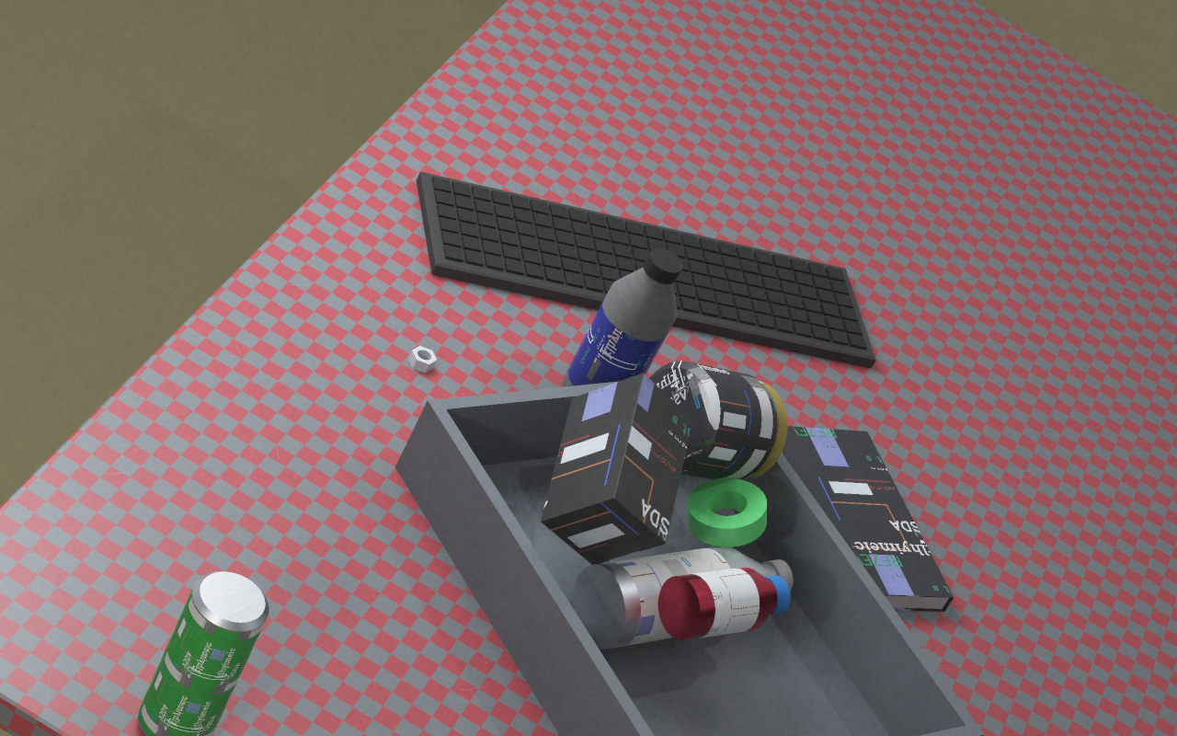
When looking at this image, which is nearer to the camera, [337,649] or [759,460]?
[337,649]

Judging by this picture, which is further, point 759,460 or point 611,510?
point 759,460

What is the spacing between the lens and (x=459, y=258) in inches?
95.90

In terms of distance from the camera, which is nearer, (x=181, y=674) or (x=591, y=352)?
(x=181, y=674)

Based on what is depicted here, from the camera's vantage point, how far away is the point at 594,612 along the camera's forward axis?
2148 millimetres

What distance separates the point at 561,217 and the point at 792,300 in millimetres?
230

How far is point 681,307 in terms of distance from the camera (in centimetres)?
251.7

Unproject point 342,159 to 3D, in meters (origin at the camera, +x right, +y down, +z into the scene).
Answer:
(-0.361, -0.305, 4.113)

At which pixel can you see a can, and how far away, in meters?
(204, 656), 1.854 meters

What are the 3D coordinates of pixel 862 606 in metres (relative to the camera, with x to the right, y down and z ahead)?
(0.218, 0.190, 2.228)

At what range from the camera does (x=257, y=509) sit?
212.8cm

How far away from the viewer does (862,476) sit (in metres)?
2.428

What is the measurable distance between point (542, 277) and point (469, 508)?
371 mm

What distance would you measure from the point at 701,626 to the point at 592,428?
0.174 m

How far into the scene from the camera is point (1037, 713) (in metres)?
2.312

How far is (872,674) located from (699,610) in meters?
0.202

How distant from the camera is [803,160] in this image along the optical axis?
2.813 metres

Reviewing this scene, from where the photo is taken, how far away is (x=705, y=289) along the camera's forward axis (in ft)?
8.358
